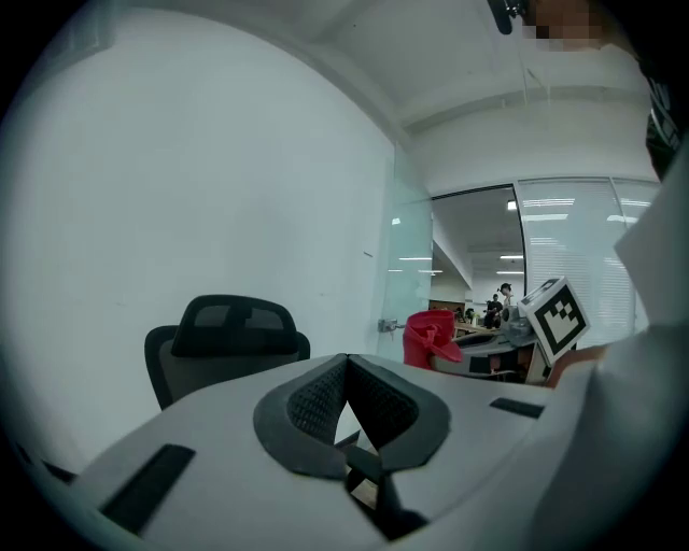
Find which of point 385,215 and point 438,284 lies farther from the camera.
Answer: point 438,284
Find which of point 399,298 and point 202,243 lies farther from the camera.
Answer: point 399,298
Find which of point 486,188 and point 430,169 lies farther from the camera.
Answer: point 430,169
